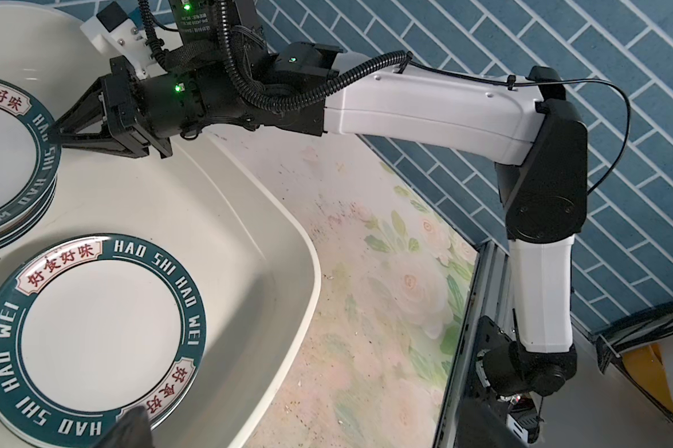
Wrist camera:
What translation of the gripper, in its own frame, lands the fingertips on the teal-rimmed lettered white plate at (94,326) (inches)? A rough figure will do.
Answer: 7 inches left / 7 inches down / 8 inches forward
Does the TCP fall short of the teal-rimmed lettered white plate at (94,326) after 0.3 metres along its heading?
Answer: no
